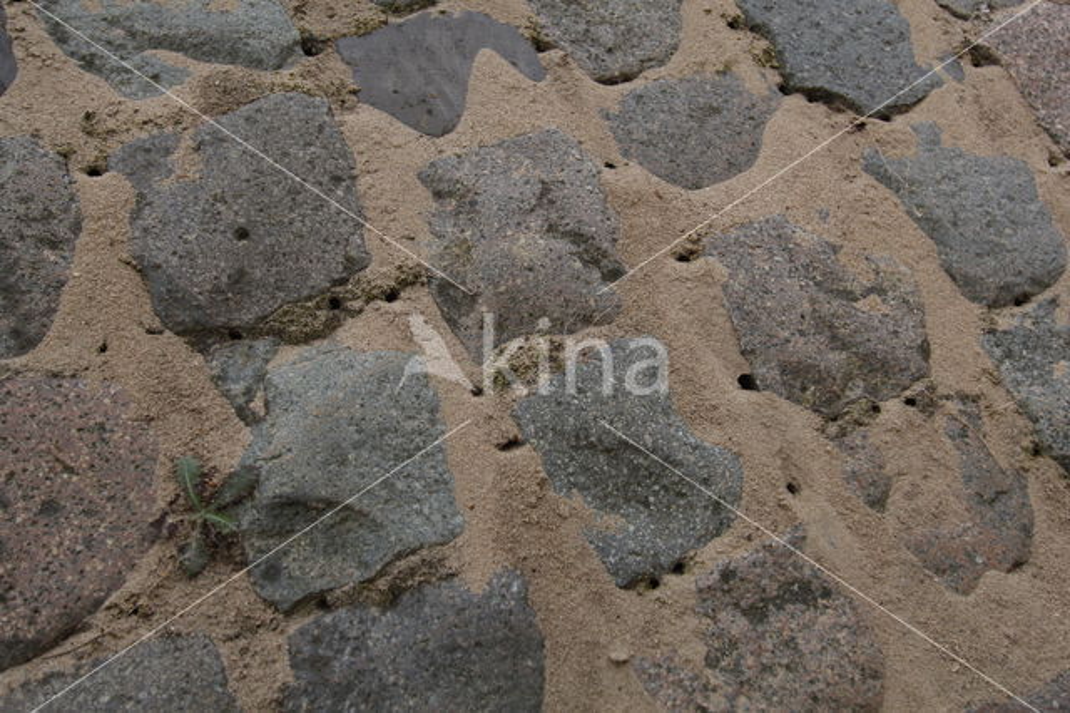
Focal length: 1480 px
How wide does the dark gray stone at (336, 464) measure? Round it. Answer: 0.15 m
